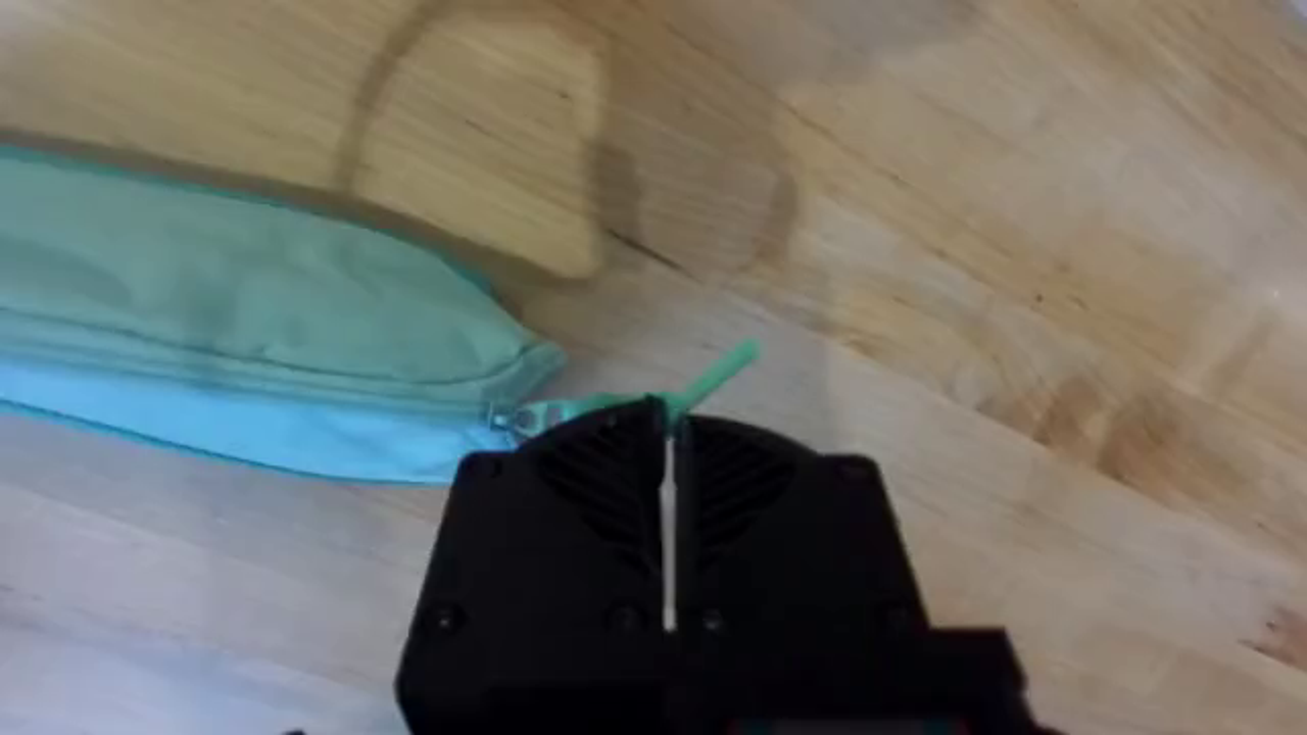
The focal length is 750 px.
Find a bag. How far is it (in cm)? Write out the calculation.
Pixel: (225, 325)
Edges: (266, 465), (320, 217)
Size in the image = √((320 - 266)² + (465 - 217)²) = 254 px
Actual size ≈ 8.4 cm
Distance from the camera = focal length × actual size / size in the image = 750 × 8.4 / 254 = 24.8 cm
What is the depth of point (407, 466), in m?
0.249
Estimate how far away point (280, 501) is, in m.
0.283
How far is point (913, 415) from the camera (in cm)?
29.9
